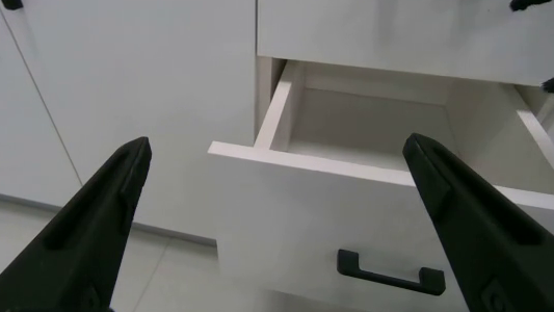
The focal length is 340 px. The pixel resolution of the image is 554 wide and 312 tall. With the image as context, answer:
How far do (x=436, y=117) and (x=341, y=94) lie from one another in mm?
184

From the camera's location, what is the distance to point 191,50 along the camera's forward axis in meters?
0.465

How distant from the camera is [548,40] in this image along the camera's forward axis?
392 millimetres

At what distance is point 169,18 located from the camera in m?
0.443

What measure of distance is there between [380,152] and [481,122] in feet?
0.497

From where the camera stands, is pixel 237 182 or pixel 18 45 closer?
pixel 237 182

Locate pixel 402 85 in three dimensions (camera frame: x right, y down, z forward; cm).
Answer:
(24.7, -13.9, 70.0)

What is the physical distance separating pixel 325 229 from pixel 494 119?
13.10 inches

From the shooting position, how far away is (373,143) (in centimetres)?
61.0

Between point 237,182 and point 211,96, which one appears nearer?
point 237,182

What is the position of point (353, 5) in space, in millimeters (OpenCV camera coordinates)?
(86, -170, 400)

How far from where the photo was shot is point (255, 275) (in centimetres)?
41.8

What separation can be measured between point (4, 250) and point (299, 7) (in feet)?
2.840

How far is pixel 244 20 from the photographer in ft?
1.407

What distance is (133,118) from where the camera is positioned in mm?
554

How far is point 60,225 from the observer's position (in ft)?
0.267

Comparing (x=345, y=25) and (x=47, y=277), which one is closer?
(x=47, y=277)
